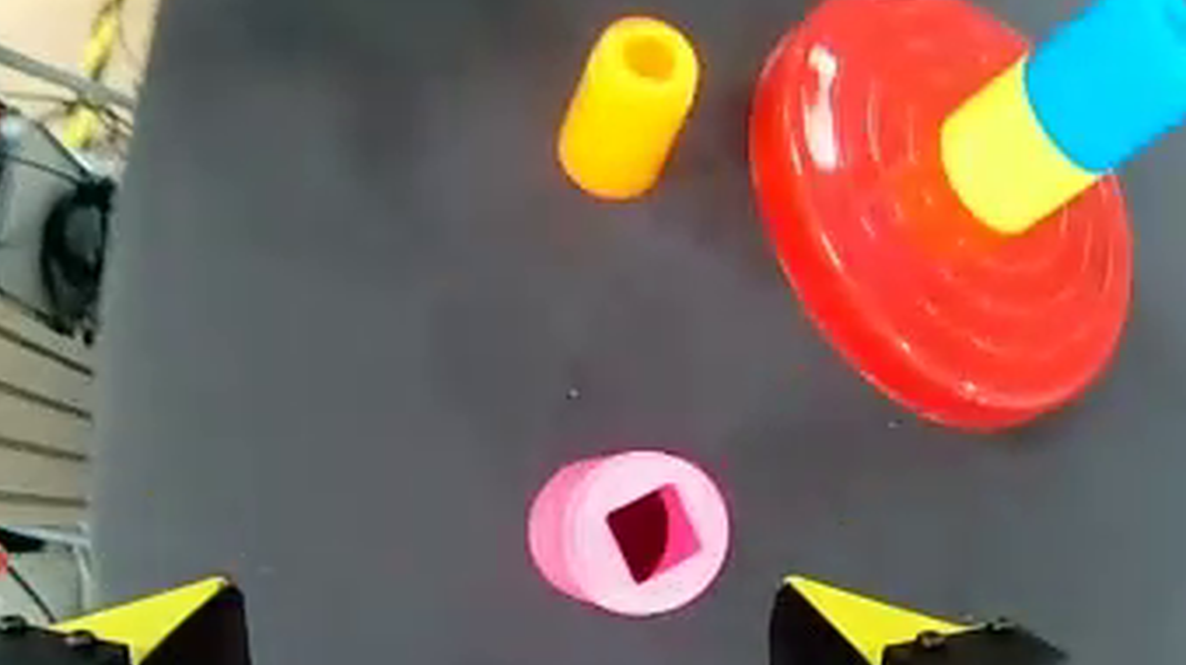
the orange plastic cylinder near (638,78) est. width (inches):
1.1
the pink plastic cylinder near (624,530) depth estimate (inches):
6.1
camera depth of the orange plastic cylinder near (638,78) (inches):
7.0
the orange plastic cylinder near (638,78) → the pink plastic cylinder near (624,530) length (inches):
4.3
